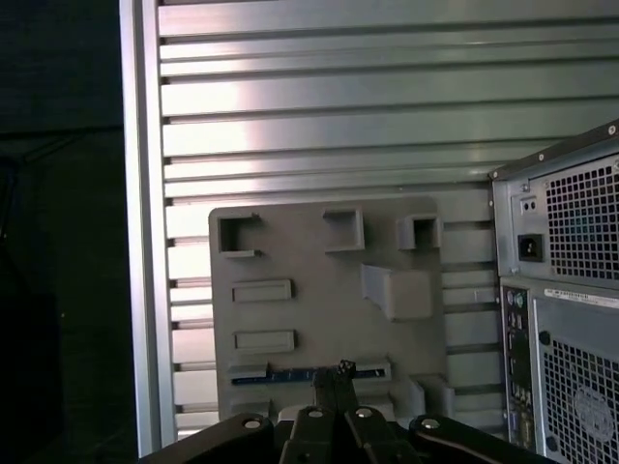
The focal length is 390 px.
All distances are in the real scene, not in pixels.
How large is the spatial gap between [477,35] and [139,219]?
0.38 meters

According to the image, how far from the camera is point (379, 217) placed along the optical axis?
0.37 meters

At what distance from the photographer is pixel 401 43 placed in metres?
0.38

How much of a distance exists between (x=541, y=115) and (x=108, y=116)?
1223 millimetres

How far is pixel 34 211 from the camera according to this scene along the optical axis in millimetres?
1194

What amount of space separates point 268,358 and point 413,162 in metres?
0.23

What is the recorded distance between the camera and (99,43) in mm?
1213

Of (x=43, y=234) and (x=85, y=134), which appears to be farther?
(x=43, y=234)

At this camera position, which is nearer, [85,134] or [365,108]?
[365,108]

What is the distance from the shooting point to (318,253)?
36.3 centimetres

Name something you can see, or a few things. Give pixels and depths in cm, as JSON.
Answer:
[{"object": "grey tray", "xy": [309, 309], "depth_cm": 36.1}]

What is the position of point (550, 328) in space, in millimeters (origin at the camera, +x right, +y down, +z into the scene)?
(184, 69, 288)

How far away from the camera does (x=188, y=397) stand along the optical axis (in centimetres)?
36.4

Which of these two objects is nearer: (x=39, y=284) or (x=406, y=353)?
(x=406, y=353)

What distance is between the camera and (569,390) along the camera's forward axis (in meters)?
0.27

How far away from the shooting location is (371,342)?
0.36m

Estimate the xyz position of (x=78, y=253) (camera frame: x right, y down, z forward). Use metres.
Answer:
(-0.716, 0.051, 1.188)

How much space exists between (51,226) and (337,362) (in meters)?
1.19
